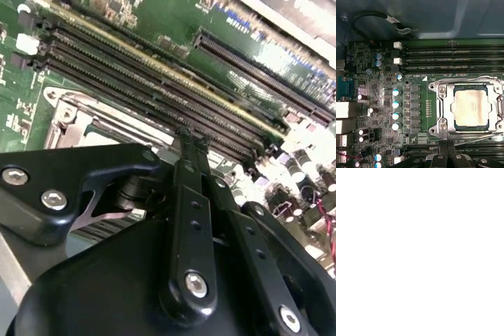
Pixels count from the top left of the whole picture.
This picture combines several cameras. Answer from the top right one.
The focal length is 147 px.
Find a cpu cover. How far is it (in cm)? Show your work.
Position in the image: (444, 107)
Opposite edges: (436, 111), (503, 107)
Span in pixels = sqrt((503 - 436)^2 + (111 - 107)^2) = 67 px
Physical span ≈ 8.2 cm
Depth = focal length * physical span / span in pixels = 147 * 8.2 / 67 = 18.0 cm
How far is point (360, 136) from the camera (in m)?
0.171
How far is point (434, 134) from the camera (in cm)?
18.0
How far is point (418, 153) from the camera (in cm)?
17.6
